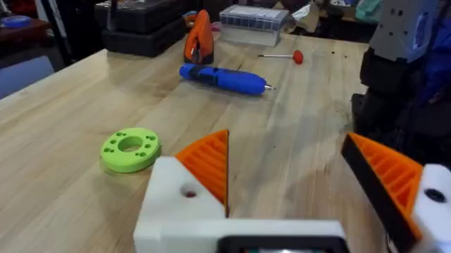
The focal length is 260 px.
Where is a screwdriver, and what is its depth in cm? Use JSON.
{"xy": [242, 81], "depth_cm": 54.5}
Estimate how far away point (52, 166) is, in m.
0.39
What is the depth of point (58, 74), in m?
0.63
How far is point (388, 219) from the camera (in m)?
0.15
